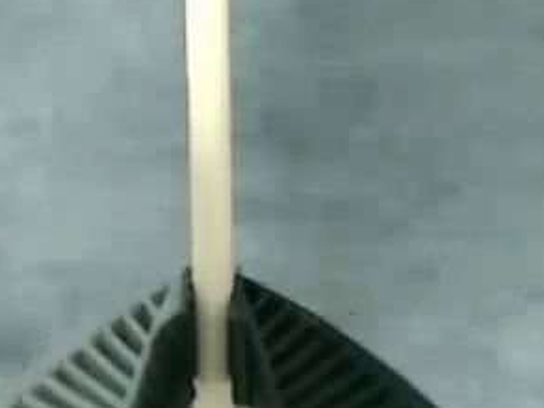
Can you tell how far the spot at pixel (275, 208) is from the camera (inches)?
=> 5.7 in
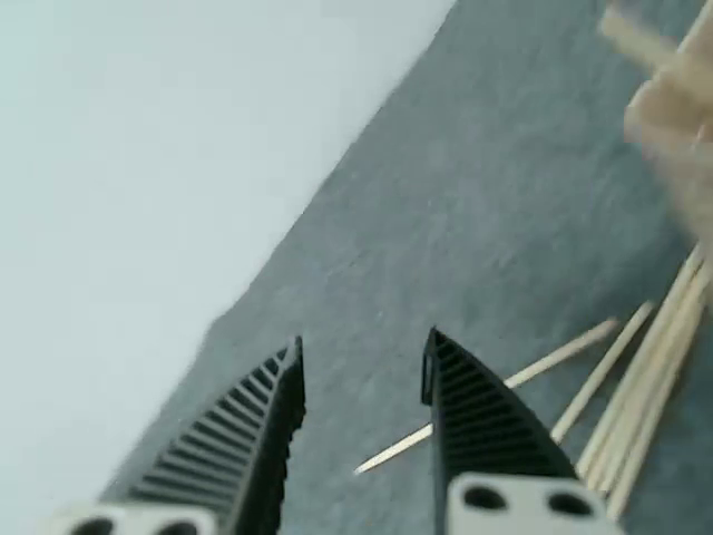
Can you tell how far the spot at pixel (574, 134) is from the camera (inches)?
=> 13.0 in
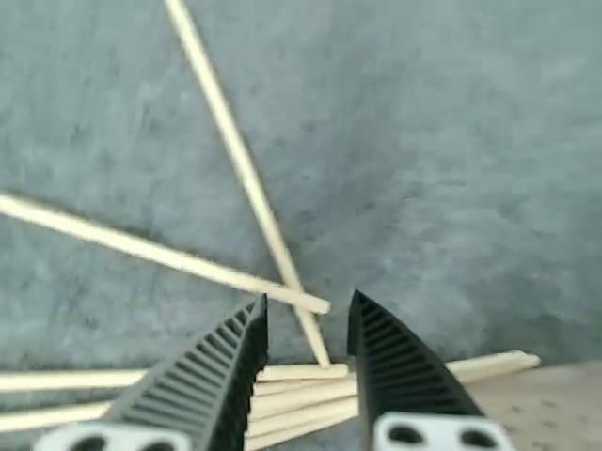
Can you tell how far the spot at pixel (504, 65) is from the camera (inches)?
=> 6.6 in
